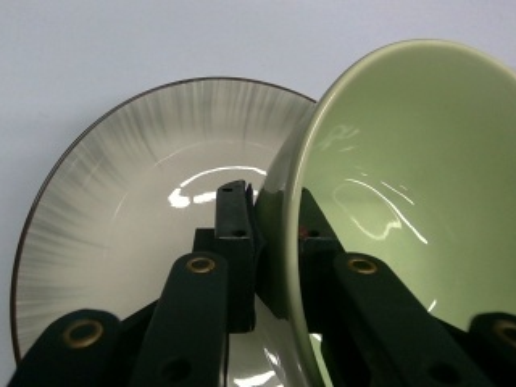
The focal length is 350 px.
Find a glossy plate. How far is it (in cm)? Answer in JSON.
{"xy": [191, 137], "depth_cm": 17.1}
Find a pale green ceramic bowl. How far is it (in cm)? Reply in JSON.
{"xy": [426, 157], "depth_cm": 16.3}
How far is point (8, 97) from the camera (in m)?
0.164
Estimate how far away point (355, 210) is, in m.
0.173
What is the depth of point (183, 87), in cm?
15.9
